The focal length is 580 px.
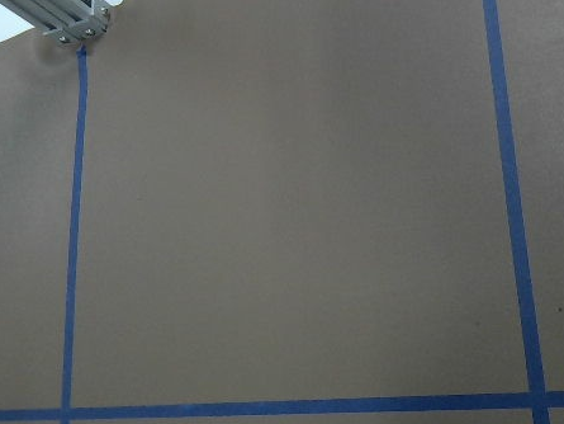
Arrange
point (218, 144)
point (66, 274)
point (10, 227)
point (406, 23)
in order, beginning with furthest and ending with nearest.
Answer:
1. point (10, 227)
2. point (66, 274)
3. point (218, 144)
4. point (406, 23)

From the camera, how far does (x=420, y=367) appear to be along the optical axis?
407 millimetres

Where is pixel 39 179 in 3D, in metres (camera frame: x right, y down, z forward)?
(-0.243, -0.032, 0.606)

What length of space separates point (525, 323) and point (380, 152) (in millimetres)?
166

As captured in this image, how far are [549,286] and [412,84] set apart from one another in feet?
0.612

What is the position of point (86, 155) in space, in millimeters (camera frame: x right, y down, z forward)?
(-191, -55, 588)

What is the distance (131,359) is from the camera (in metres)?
0.510

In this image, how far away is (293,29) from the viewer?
1.708ft

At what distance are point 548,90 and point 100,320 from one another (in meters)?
0.418

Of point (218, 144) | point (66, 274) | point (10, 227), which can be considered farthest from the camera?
point (10, 227)

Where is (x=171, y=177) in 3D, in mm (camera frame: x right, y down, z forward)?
(-99, -32, 538)

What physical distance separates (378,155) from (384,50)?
0.298 feet

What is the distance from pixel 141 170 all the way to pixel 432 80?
0.906ft

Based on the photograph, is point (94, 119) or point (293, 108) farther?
point (94, 119)

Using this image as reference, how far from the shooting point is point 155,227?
0.533 metres

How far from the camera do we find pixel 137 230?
540 millimetres

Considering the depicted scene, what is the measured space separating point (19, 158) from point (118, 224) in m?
0.157

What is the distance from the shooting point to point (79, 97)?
2.002 ft

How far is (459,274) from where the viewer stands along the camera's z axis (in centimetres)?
41.1

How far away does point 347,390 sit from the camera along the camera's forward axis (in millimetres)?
425

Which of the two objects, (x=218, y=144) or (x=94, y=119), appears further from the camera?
(x=94, y=119)

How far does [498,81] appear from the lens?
43.1cm

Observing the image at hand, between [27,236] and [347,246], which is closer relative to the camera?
[347,246]
